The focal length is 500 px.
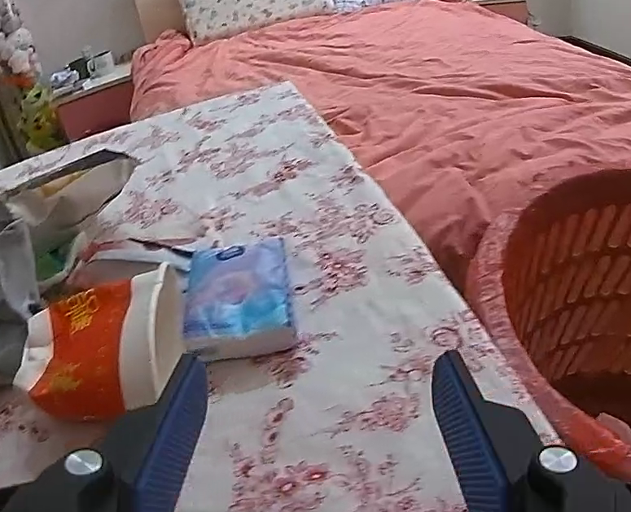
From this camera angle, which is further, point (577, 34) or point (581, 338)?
point (577, 34)

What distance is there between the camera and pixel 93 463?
0.074 meters

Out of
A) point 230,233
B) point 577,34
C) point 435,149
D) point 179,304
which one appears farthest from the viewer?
point 577,34

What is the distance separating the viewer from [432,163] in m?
0.857

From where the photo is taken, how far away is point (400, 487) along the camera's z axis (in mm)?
175

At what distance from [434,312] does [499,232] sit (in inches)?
3.50

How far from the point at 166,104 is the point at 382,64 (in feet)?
2.241

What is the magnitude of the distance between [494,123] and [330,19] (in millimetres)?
1345

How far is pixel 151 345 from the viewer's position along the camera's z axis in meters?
0.199

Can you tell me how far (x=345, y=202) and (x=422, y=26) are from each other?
167.0cm

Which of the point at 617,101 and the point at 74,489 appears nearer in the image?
the point at 74,489

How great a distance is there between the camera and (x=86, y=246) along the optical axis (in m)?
0.321

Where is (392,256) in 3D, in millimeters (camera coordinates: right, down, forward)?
(44, 0, 285)

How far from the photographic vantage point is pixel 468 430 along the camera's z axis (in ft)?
0.301

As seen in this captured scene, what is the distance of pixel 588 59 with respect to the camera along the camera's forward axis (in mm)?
1281

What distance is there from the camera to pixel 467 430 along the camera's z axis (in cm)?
9.2

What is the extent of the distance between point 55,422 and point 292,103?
395 mm

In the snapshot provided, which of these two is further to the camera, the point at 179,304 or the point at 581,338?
the point at 581,338

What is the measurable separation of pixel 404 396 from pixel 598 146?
838mm

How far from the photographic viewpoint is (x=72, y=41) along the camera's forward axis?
2170 millimetres

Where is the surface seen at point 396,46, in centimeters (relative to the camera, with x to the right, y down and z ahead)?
(27.4, -71.1, 158.7)

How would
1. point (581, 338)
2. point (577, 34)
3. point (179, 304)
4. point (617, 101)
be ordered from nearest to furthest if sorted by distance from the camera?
point (179, 304) → point (581, 338) → point (617, 101) → point (577, 34)

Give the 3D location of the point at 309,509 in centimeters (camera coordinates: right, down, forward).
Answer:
(-0.2, 9.7, 17.3)
